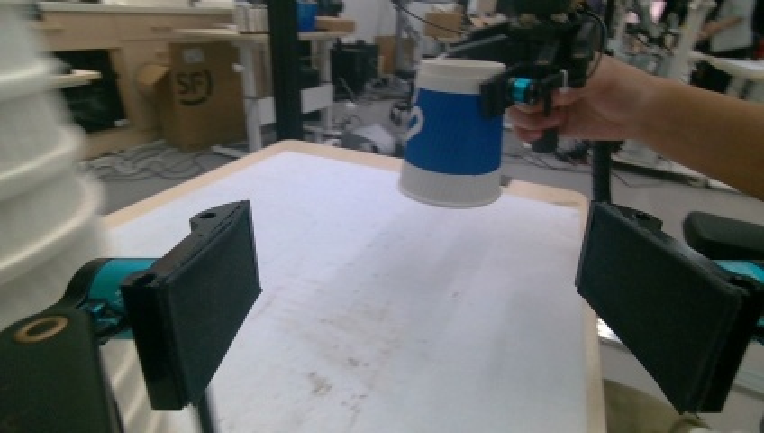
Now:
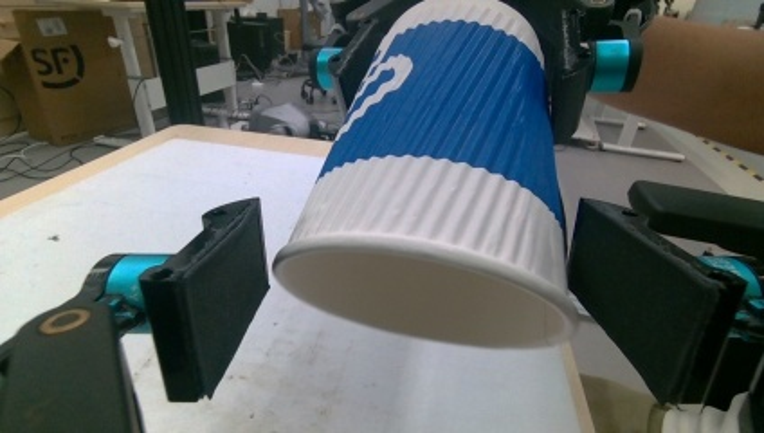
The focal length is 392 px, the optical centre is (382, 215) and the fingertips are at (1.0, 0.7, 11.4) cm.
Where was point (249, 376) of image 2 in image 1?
[336, 322]
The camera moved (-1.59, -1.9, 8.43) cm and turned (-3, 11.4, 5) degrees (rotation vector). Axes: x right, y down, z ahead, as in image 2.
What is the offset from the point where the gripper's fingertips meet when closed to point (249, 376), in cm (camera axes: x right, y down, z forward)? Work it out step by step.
Same point in image 1: (336, 322)
Lens distortion: small
With the camera's turn undone = (336, 322) rotated by (3, -11.4, -5) degrees = (264, 311)
Parallax in y = 311 - 376 = -65 px
Pixels from centre = 311 - 215 = 96 px
Depth = (focal length * move down - pixels from centre * move ahead) / parallax = (392 * (-1.9) - 96 * 8.43) / (-65) = (-744.8 - 809.28) / (-65) = -1554.08 / (-65) = 23.9 cm
Right of the camera = (x - centre x) * depth / focal length = (249 - 382) * 23.9 / 392 = -8.1 cm
Down from the camera = (y - centre y) * depth / focal length = (376 - 215) * 23.9 / 392 = 9.8 cm
Offset = (right, down, depth) - fingertips = (-8.1, 9.8, 23.9) - (1.0, 0.7, 11.4) = (-9.1, 9.1, 12.5) cm
Would closing now pinch that exact spot? no
